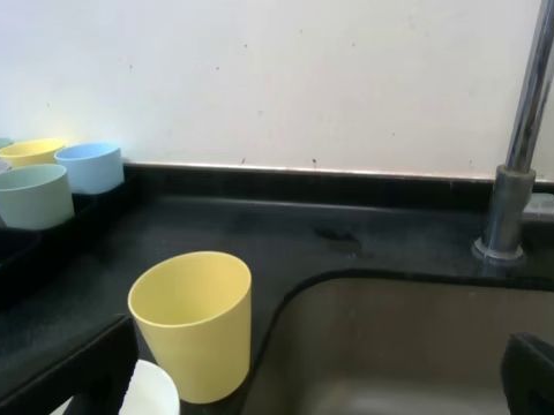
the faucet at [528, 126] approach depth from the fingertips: 11.5 in
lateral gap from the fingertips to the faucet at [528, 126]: 7.7 in right
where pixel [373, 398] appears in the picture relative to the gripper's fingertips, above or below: below
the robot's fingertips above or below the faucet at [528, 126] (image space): below
